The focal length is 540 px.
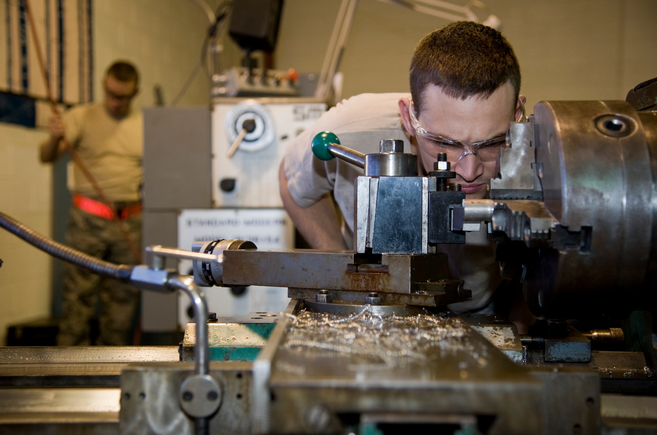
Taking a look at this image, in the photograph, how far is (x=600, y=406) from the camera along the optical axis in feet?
1.93

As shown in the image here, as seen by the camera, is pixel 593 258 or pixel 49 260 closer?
pixel 593 258

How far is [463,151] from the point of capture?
99cm

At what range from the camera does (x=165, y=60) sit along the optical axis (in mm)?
4012

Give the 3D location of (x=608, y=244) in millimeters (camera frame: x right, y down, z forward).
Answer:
(308, 29, 592)

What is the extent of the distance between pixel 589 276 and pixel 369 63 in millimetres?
4020

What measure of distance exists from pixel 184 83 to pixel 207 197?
246cm

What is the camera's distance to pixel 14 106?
2584 mm

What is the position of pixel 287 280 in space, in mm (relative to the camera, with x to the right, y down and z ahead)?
(-59, 91, 780)

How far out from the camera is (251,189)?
2.14 m

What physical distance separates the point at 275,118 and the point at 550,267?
1617mm

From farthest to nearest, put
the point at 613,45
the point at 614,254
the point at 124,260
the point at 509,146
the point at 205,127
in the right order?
the point at 613,45 > the point at 124,260 > the point at 205,127 > the point at 509,146 > the point at 614,254

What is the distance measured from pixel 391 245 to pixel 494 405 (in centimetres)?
34

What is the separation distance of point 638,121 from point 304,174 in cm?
83

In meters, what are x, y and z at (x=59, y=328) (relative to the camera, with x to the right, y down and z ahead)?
(-1.32, 0.55, 2.65)

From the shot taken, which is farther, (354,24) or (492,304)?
(354,24)

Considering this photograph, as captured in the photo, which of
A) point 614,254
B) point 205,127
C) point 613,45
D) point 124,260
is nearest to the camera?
point 614,254

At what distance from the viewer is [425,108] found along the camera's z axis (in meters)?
1.02

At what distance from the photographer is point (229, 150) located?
2.13 meters

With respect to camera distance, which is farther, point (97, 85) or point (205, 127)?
point (97, 85)

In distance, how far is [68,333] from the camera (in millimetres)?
2660

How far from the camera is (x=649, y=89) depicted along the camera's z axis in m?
0.84

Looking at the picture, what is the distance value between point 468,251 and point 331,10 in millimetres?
3782
